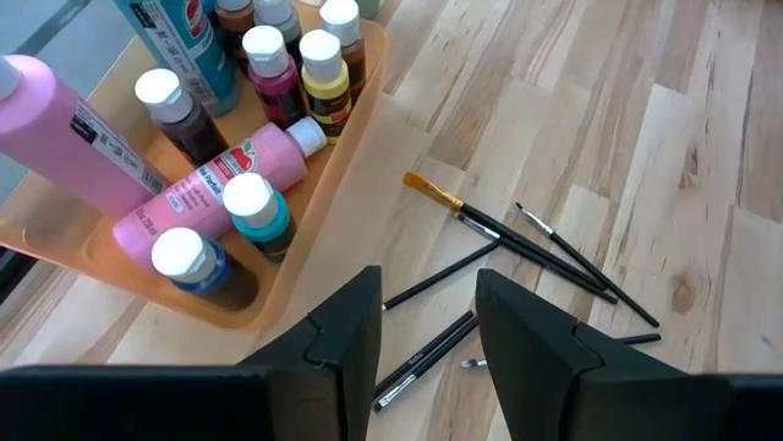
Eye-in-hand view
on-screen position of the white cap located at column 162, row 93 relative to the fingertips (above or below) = Above.
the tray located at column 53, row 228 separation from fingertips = 315 mm.
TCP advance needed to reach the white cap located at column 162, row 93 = 159 mm.
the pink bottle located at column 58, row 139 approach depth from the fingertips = 116 mm.
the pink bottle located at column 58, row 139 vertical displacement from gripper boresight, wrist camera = 26 mm up.
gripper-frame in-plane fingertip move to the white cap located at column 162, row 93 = 154 mm to the left, 48 mm up.
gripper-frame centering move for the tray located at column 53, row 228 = 260 mm to the left, 46 mm down.
